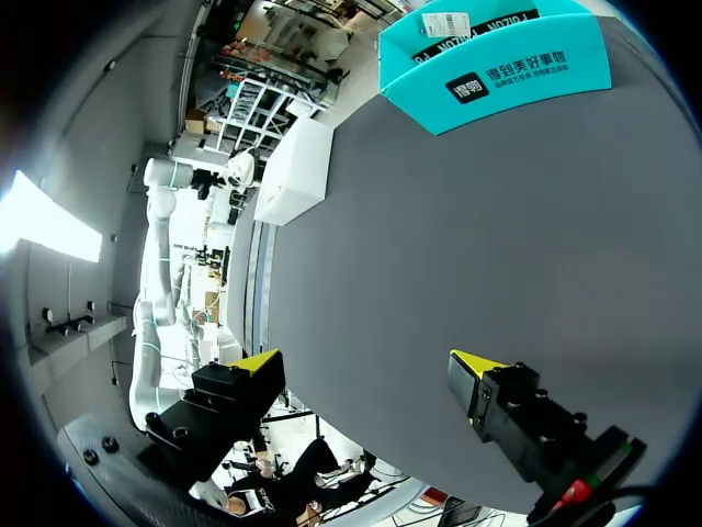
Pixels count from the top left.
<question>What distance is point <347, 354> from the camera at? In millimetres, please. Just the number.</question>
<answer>527</answer>
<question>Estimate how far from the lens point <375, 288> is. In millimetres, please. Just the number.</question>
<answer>479</answer>
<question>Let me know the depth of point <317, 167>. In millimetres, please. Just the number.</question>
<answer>681</answer>
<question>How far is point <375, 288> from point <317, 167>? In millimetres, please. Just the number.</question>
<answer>457</answer>
